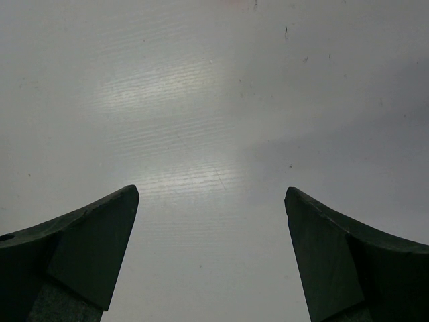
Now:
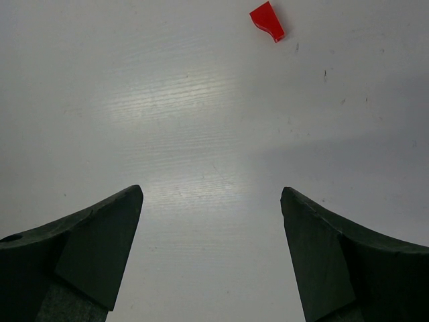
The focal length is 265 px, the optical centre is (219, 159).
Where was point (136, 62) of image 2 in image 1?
[90, 28]
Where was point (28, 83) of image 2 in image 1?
out of view
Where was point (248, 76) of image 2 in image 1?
[206, 37]
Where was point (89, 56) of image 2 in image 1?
[40, 23]
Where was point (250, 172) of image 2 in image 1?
[215, 140]
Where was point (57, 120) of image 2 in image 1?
[14, 95]
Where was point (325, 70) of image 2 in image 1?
[285, 26]
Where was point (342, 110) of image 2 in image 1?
[305, 69]
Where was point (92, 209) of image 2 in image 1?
on the gripper
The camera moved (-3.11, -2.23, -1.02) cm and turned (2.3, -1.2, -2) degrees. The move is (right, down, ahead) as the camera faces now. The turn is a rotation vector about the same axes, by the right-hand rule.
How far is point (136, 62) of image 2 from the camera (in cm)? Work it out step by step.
Same point in image 1: (90, 28)
Lens distortion: small
Without the rotation = (90, 28) rotated by (-2.3, 1.2, 2) degrees = (103, 38)
Parallax in x = 103 − 136 = -33 px
Pixels from centre = 103 − 219 = -116 px
Depth = (focal length × move right − pixels from centre × move ahead) / parallax = (265 × (-3.11) − (-116) × (-1.02)) / (-33) = (-824.15 − 118.32) / (-33) = -942.47 / (-33) = 28.6 cm
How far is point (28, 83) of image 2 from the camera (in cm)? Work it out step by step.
Same point in image 1: out of view, so can't triangulate
Depth by eye ≈ 31.9 cm
